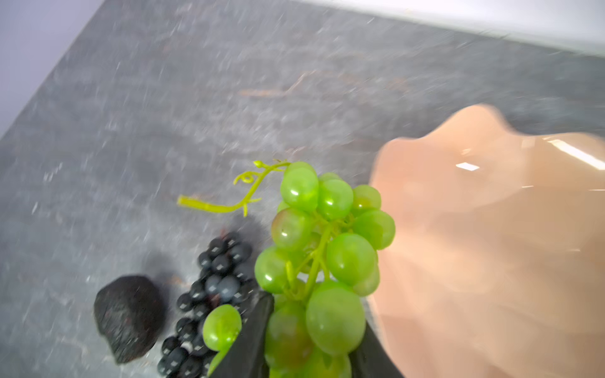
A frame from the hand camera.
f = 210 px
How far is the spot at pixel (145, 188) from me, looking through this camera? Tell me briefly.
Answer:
Maybe 32 cm.
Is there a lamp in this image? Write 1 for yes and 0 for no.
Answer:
0
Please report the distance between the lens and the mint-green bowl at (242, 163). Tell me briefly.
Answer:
I don't see any mint-green bowl in this image.
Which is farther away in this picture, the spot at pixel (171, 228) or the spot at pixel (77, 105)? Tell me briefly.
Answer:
I'd go with the spot at pixel (77, 105).
